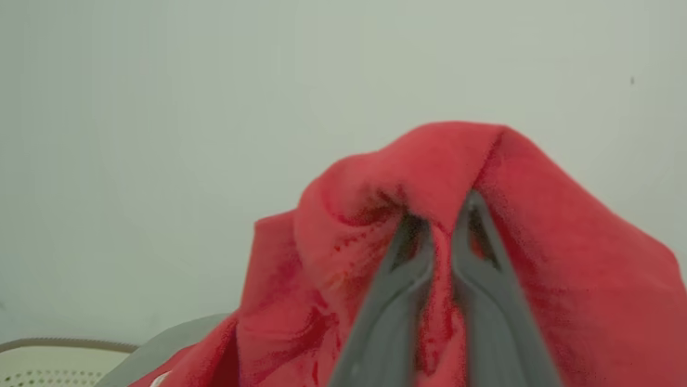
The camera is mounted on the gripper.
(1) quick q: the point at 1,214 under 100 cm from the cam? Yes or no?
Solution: Yes
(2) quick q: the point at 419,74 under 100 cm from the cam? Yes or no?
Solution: Yes
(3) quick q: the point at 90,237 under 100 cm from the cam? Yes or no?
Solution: Yes
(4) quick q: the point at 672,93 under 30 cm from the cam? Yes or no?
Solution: No
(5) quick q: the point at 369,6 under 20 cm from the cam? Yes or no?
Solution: No
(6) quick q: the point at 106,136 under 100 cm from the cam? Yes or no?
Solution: Yes
